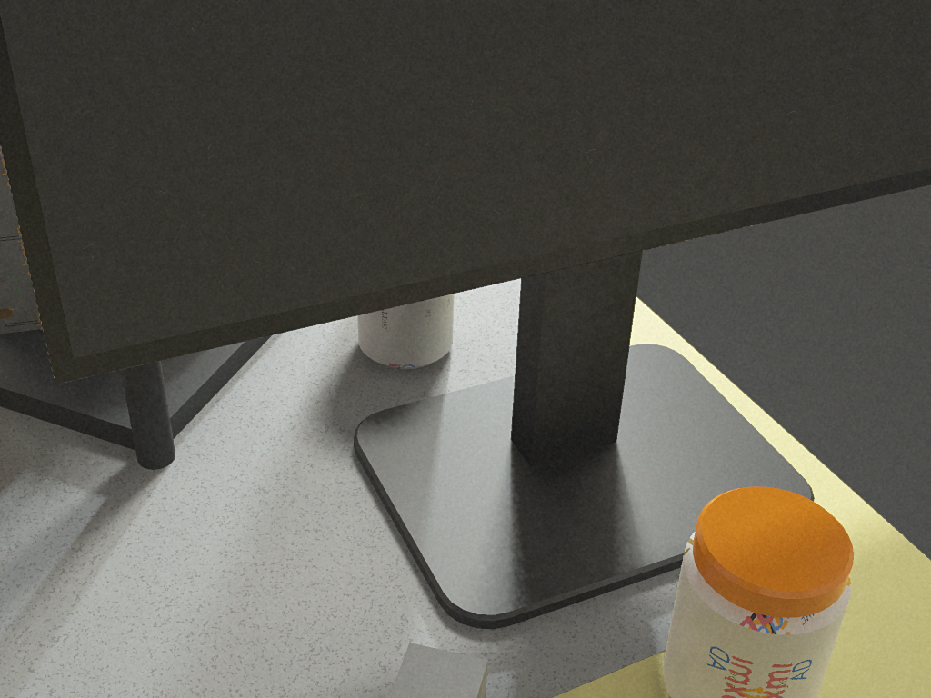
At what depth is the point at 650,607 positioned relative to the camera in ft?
1.921

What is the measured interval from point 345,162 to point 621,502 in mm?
254

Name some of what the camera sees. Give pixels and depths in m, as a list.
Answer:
- monitor [447, 187]: 0.511 m

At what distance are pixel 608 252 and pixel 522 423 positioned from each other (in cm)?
12.2

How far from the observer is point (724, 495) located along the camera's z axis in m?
0.509

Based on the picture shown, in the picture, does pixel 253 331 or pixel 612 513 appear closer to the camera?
pixel 253 331

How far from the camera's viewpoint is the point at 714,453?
665mm

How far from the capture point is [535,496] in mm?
633

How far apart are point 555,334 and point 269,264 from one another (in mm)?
169

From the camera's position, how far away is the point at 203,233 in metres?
0.474

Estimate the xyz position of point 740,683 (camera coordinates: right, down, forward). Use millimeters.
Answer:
(116, 140, 495)

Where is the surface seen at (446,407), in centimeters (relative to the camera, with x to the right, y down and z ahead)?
(-1.1, 3.4, 69.2)

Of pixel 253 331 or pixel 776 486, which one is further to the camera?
pixel 776 486

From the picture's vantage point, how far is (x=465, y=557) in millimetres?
596

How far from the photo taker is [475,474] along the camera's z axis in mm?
645

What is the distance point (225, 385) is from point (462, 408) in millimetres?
147

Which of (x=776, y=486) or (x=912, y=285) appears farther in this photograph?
(x=912, y=285)

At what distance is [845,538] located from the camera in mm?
491
